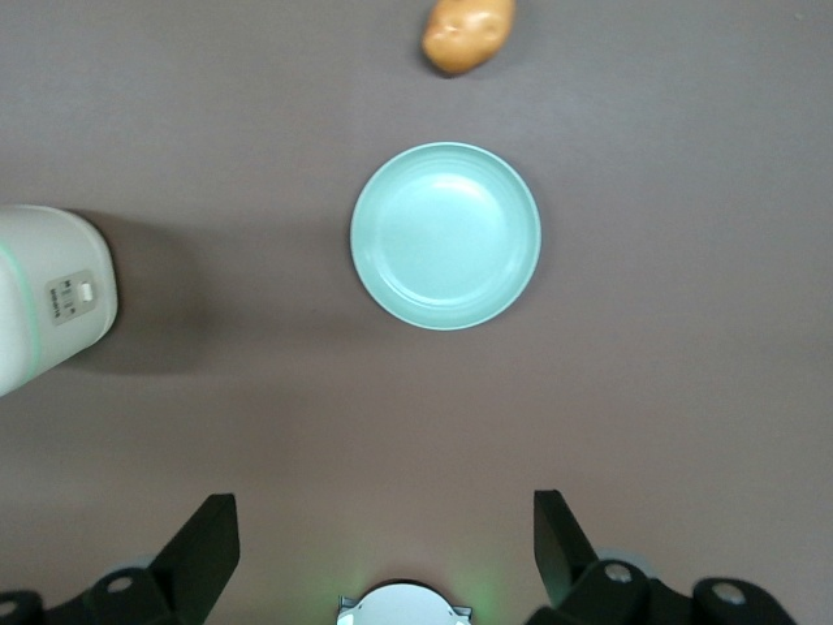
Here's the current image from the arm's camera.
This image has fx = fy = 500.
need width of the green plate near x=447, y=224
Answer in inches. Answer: 7.9 in
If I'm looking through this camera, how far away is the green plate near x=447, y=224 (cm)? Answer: 54.0 cm
